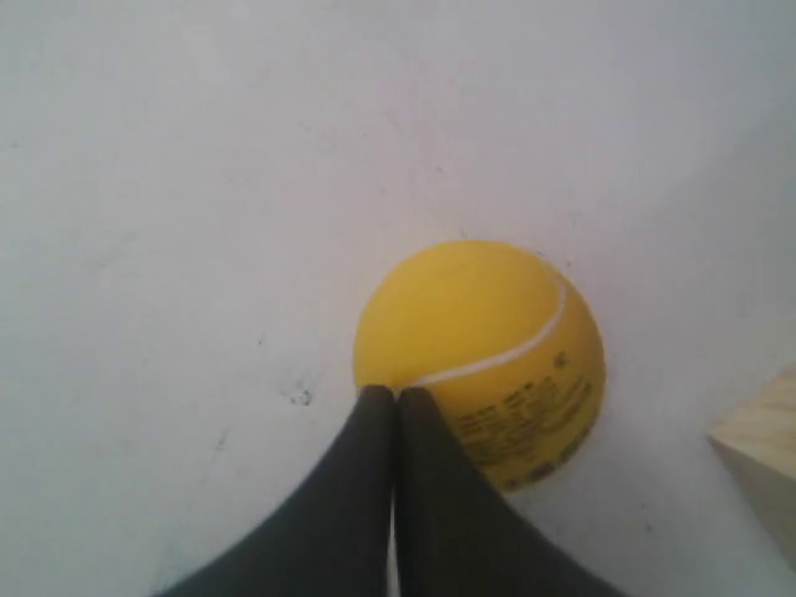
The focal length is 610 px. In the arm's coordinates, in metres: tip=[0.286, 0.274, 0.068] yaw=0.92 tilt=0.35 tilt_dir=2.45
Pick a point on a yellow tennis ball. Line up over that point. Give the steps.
Yellow tennis ball: at (485, 337)
Spot straight below the gripper: (387, 385)
Gap right in the image ≈ 0.019 m
Gap up in the image ≈ 0.017 m
Image right, in the arm's axes = (cos(yaw), sin(yaw)) = (cos(0.92), sin(0.92)) = (0.606, 0.796)
Image up, in the arm's axes = (-sin(yaw), cos(yaw)) = (-0.796, 0.606)
Move = gap right · image right + gap up · image up = 0.019 · (0.606, 0.796) + 0.017 · (-0.796, 0.606) = (-0.002, 0.025) m
Goal = tip + move = (0.286, 0.274) + (-0.002, 0.025) = (0.284, 0.299) m
Length of the move = √((-0.002)² + 0.025²) = 0.025 m
Lined up to begin with (within 0.02 m)? 0.025 ≥ 0.02, so no
